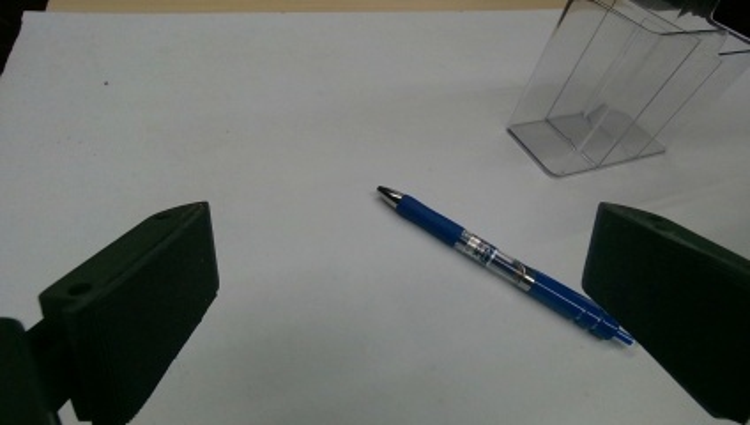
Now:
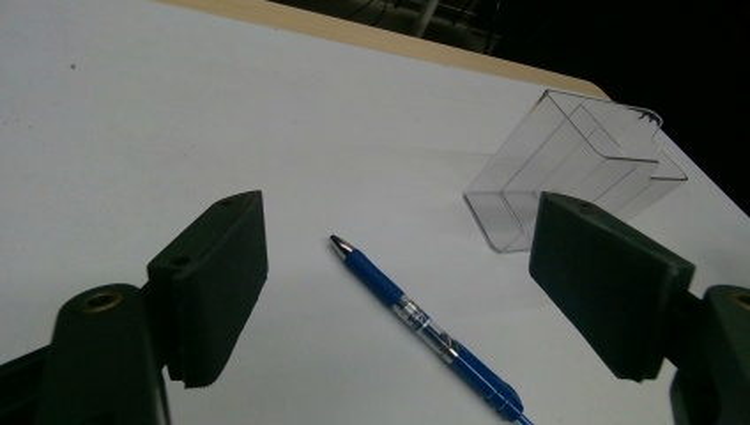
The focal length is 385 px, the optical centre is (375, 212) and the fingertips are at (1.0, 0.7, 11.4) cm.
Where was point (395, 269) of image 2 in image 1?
[451, 207]
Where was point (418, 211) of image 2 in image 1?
[462, 151]
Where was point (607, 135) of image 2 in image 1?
[661, 19]
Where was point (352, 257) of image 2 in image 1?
[404, 204]
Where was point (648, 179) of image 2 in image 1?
[717, 56]
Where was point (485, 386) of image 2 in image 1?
[572, 307]
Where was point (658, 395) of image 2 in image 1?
out of view
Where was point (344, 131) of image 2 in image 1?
[369, 90]
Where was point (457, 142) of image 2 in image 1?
[488, 81]
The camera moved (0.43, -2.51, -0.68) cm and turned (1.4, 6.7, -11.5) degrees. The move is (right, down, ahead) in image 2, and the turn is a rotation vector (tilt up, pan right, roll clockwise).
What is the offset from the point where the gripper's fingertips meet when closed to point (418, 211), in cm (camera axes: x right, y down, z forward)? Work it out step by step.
Match in image 1: (462, 151)
Lens distortion: small
With the camera's turn undone = (462, 151) rotated by (-1.4, -6.7, 11.5) degrees = (425, 175)
Disparity in y = 175 - 211 = -36 px
Pixels from centre = 175 - 212 = -37 px
Depth = (focal length * move down - pixels from centre * move ahead) / disparity = (385 * (-2.51) - (-37) * (-0.68)) / (-36) = (-966.35 - 25.16) / (-36) = -991.51 / (-36) = 27.5 cm
Right of the camera = (x - centre x) * depth / focal length = (418 - 375) * 27.5 / 385 = 3.1 cm
Down from the camera = (y - centre y) * depth / focal length = (211 - 212) * 27.5 / 385 = -0.1 cm
From the fingertips = (right, down, depth) - fingertips = (3.1, -0.1, 27.5) - (1.0, 0.7, 11.4) = (2.1, -0.8, 16.1) cm
Is that point where the fingertips would close? no
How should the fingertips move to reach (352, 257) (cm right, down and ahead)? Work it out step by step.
Match in image 1: (404, 204)
Lens distortion: small
With the camera's turn undone = (404, 204) rotated by (-1.4, -6.7, 11.5) degrees = (359, 215)
Disparity in y = 215 - 257 = -42 px
Pixels from centre = 215 - 212 = 3 px
Depth = (focal length * move down - pixels from centre * move ahead) / disparity = (385 * (-2.51) - 3 * (-0.68)) / (-42) = (-966.35 - (-2.04)) / (-42) = -964.31 / (-42) = 23.0 cm
Right of the camera = (x - centre x) * depth / focal length = (352 - 375) * 23.0 / 385 = -1.4 cm
Down from the camera = (y - centre y) * depth / focal length = (257 - 212) * 23.0 / 385 = 2.7 cm
From the fingertips = (right, down, depth) - fingertips = (-1.4, 2.7, 23.0) - (1.0, 0.7, 11.4) = (-2.4, 2.0, 11.6) cm
Is that point where the fingertips would close? no
